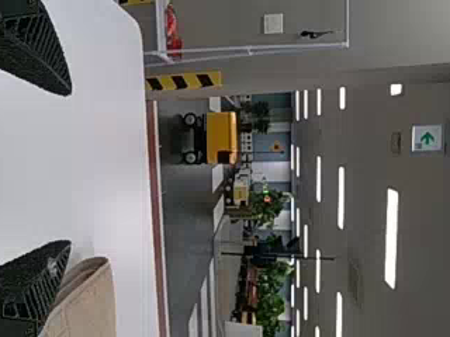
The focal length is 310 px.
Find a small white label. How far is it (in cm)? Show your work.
Position in the image: (426, 134)
Opposite edges: (427, 125), (427, 150)
Size in pixels = 150 - 125 = 25 px
Actual size: about 23.0 cm
Depth = focal length * actual size / size in pixels = 310 * 23.0 / 25 = 285.2 cm
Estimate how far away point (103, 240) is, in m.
0.51
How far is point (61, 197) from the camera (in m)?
0.40
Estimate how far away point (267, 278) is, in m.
8.43
